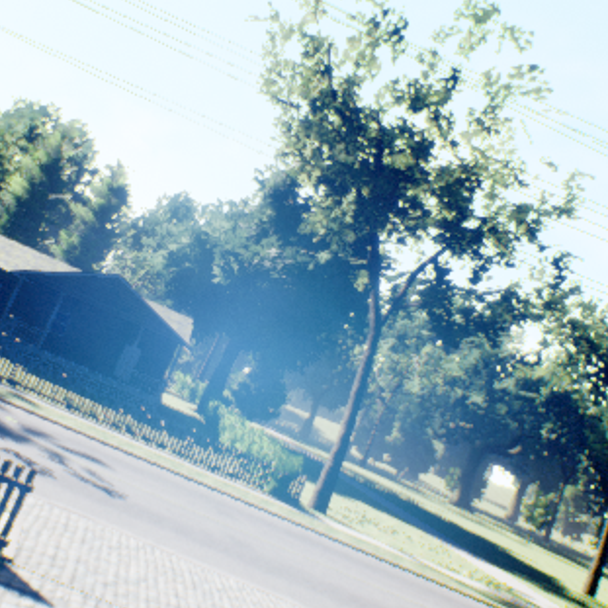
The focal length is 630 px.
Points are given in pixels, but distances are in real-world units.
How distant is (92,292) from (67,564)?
27182 millimetres

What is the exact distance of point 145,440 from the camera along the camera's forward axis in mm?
24500

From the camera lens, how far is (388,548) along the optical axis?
25.8 metres

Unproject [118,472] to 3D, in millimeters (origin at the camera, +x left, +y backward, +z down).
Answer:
(5378, -17486, 4777)

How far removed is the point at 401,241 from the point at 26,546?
2853 cm

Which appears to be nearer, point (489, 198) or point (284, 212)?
point (489, 198)

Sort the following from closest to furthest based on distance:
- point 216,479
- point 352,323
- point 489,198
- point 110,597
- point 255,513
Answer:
1. point 110,597
2. point 255,513
3. point 216,479
4. point 489,198
5. point 352,323

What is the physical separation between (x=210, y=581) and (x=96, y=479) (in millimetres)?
5062

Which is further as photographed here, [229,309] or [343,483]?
[229,309]

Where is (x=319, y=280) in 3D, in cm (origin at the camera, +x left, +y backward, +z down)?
(-84, -4800, -187)

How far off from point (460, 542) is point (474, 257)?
72.4 ft

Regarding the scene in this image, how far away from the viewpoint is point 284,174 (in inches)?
2309

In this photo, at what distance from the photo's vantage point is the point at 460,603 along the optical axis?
21.9 m

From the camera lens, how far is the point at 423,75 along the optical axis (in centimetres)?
2698

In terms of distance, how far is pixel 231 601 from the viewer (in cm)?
1131

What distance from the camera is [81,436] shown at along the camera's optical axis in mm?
20152

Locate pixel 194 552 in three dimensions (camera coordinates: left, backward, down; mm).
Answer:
(2405, -13324, 5232)

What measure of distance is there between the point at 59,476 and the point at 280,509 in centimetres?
1081

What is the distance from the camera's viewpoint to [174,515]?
15.7 metres

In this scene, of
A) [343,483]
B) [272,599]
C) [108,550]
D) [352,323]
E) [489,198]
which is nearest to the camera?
[108,550]

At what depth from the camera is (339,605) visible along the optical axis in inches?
576

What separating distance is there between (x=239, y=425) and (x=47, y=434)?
1666 cm

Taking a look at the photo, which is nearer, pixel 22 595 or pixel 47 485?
pixel 22 595
